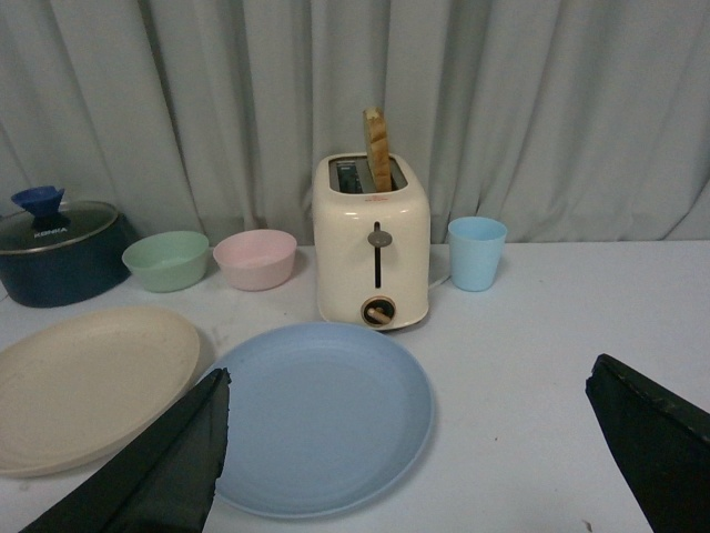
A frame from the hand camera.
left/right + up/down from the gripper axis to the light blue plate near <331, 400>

3.3 centimetres to the left, then 25.6 centimetres down

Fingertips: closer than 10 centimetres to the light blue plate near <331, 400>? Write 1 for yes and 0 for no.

0

